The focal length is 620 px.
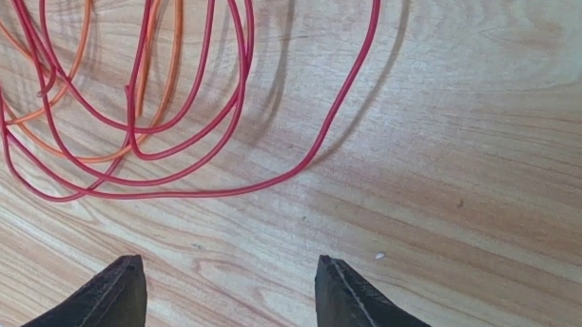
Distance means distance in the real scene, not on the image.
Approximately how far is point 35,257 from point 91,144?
6.1 centimetres

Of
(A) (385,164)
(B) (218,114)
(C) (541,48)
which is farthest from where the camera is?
(B) (218,114)

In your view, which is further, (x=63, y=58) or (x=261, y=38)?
(x=63, y=58)

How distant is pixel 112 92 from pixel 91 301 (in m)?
0.124

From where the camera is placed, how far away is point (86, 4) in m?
0.215

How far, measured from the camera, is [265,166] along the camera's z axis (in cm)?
19.2

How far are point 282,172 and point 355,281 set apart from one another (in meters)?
0.074

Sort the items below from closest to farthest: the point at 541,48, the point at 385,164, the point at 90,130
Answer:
1. the point at 541,48
2. the point at 385,164
3. the point at 90,130

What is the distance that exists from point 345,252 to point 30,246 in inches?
5.49

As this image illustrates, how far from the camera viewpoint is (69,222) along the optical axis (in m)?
0.234

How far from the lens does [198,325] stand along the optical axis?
0.212 meters

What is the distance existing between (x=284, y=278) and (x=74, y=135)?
3.86 inches

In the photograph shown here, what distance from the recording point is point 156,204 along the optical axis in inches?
8.40

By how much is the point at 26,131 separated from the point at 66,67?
0.097 feet

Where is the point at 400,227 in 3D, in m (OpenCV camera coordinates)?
(0.030, 0.018, 0.176)

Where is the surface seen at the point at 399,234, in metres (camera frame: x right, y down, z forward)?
(0.030, 0.020, 0.176)

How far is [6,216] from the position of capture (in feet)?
0.821

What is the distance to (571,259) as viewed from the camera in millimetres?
158

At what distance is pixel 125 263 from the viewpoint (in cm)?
13.1

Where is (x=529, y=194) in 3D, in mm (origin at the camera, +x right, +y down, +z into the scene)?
(59, 8, 160)

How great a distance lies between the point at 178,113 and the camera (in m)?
0.190

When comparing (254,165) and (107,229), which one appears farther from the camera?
(107,229)

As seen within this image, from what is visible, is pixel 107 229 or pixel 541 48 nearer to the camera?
pixel 541 48
